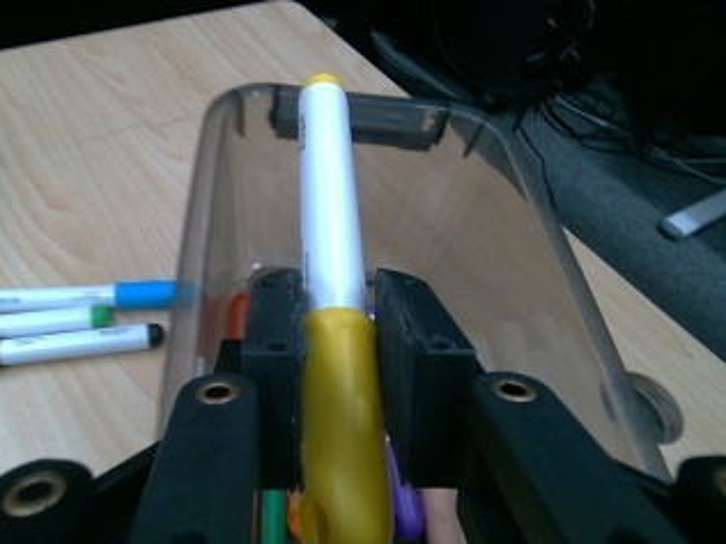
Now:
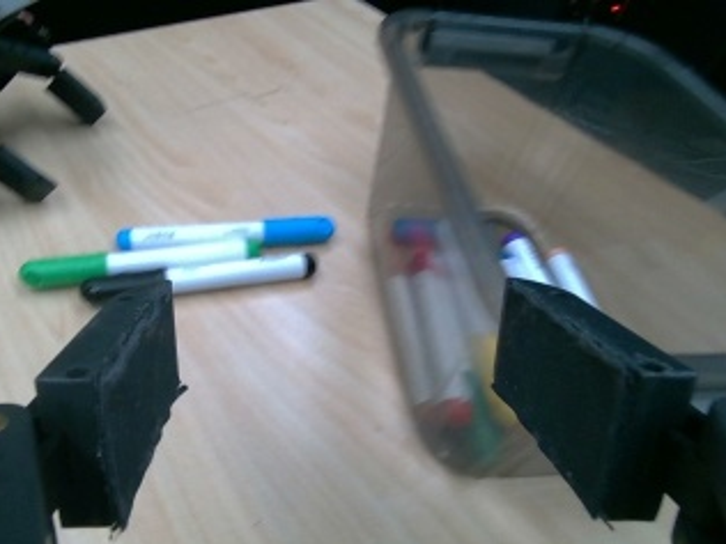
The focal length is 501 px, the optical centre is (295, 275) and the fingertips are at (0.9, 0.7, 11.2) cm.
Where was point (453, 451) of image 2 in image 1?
out of view
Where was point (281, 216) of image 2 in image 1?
[138, 280]
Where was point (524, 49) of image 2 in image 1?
[385, 122]
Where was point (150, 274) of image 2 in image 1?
out of view
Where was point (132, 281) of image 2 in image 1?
out of view
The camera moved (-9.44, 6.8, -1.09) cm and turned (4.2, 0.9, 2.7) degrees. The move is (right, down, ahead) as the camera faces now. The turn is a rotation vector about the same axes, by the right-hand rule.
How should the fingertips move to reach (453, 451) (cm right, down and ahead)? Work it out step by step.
Same point in image 1: out of view, so can't triangulate
Estimated depth ~ 23.4 cm
Right of the camera = (x - centre x) * depth / focal length = (453 - 295) * 23.4 / 501 = 7.4 cm
Down from the camera = (y - centre y) * depth / focal length = (451 - 275) * 23.4 / 501 = 8.2 cm
Offset = (right, down, depth) - fingertips = (7.4, 8.2, 23.4) - (0.9, 0.7, 11.2) = (6.5, 7.5, 12.2) cm
Between the fingers? no
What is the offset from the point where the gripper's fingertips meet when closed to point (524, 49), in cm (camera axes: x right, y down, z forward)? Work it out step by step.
Same point in image 1: (385, 122)
Lens distortion: small
Corrected for the turn = (385, 122) rotated by (-4.2, -0.9, -2.7) degrees = (369, 158)
Parallax in x = 369 - 524 = -155 px
Pixels from centre = 369 - 295 = 74 px
Depth = (focal length * move right - pixels from centre * move ahead) / parallax = (501 * (-9.44) - 74 * (-1.09)) / (-155) = (-4729.44 - (-80.66)) / (-155) = -4648.78 / (-155) = 30.0 cm
Right of the camera ~ 13.9 cm
Down from the camera ~ -13.7 cm
Offset = (right, down, depth) - fingertips = (13.9, -13.7, 30.0) - (0.9, 0.7, 11.2) = (13.0, -14.4, 18.8) cm
Between the fingers? no
